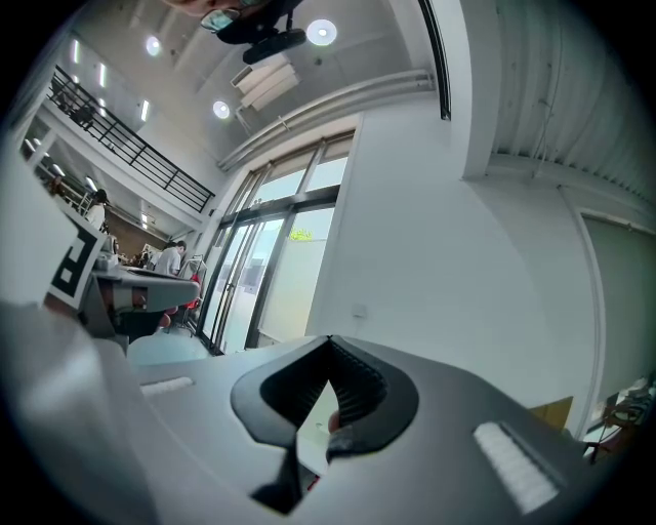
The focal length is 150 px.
Q: In this picture, how far from the camera is the spot at <372, 226>? Reply in plain English.
A: 4.0 feet, roughly.
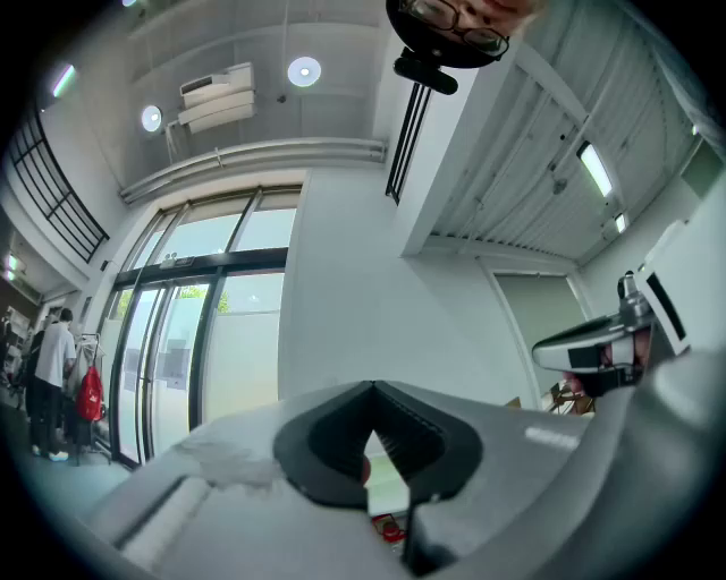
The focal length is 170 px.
Q: In this picture, how far from the camera is the spot at <323, 334>? Reply in plain English.
A: 4.2 feet, roughly.
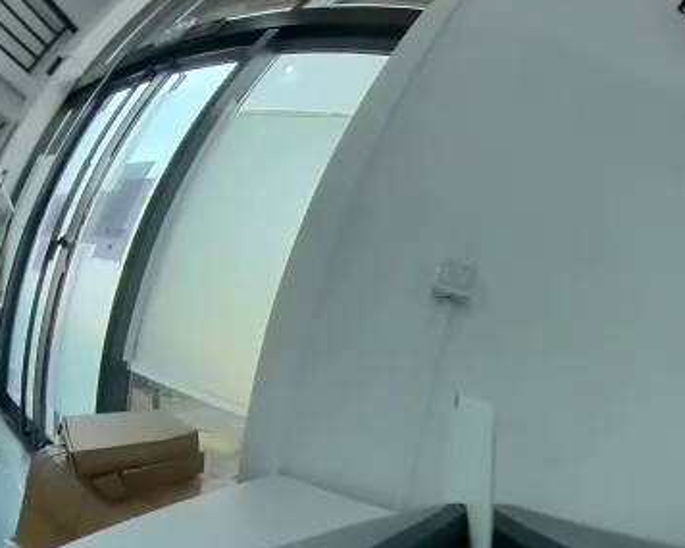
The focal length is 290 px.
Q: In this picture, how far from the camera is the spot at <557, 297>? Reply in plain English.
A: 1.7 feet, roughly.
